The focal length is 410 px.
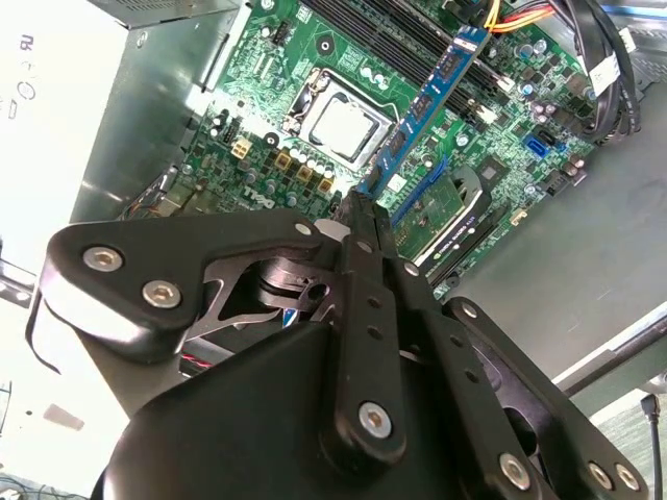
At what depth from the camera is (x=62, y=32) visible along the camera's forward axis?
13.9cm

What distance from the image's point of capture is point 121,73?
0.150 m

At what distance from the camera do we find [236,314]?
110 mm

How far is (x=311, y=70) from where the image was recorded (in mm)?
272

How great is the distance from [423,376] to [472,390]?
0.038ft

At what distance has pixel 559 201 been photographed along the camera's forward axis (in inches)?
11.68

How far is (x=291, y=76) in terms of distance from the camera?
0.277 m

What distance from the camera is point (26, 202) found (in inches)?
6.93

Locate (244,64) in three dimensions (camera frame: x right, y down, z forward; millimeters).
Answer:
(-59, -122, 275)

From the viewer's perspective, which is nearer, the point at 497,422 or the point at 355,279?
the point at 497,422

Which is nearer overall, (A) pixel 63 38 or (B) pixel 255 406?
(B) pixel 255 406

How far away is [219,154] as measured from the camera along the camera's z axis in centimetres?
30.9

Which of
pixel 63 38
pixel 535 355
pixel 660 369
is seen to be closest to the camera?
pixel 63 38

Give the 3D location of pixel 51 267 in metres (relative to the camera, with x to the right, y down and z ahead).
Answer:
(-0.048, 0.004, 0.070)

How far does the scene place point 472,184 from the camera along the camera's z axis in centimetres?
25.2

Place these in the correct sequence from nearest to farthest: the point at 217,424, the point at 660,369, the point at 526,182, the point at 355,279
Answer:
the point at 217,424 → the point at 355,279 → the point at 660,369 → the point at 526,182

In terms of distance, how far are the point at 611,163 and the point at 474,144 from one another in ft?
0.288

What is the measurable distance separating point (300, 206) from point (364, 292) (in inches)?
9.34

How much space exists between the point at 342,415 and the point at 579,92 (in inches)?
11.30

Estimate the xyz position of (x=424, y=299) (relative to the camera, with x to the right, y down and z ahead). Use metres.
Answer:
(0.026, 0.015, 0.118)

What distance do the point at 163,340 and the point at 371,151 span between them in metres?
0.247

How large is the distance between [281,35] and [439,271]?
0.216m

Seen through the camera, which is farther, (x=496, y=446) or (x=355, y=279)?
(x=355, y=279)
